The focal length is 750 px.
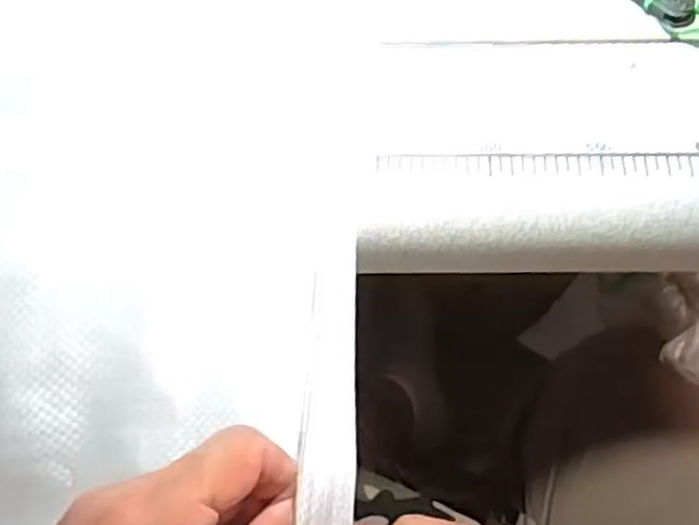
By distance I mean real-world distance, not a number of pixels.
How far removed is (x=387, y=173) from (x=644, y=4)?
15.7 cm

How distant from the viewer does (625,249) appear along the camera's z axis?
32.6cm

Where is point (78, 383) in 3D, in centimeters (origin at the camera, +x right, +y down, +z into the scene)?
(-9.7, 4.4, 27.6)

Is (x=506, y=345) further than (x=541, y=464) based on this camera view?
Yes

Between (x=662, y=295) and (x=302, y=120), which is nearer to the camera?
(x=302, y=120)

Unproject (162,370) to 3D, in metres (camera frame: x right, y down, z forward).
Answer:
(-0.068, 0.039, 0.279)

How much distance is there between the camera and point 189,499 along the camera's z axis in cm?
20.6

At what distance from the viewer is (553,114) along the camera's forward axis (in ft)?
1.123

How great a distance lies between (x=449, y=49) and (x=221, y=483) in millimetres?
241

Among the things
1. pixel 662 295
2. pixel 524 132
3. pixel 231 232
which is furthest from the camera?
pixel 662 295

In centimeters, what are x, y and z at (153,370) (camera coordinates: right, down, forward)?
(-7.1, 3.9, 27.9)

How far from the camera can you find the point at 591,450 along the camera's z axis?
46.5cm

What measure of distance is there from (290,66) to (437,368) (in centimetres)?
56.4

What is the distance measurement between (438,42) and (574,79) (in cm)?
6.9

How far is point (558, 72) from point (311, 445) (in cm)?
21.5

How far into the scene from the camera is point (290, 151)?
33.7cm

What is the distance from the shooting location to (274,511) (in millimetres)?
234

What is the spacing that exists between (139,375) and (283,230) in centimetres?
7.9

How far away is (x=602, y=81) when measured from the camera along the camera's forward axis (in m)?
0.347

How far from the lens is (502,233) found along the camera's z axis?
0.328 metres

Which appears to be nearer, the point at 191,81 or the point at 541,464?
the point at 191,81

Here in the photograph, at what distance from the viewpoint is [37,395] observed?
0.273 m

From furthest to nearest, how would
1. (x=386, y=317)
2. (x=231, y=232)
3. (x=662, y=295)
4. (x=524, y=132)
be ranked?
(x=386, y=317)
(x=662, y=295)
(x=524, y=132)
(x=231, y=232)
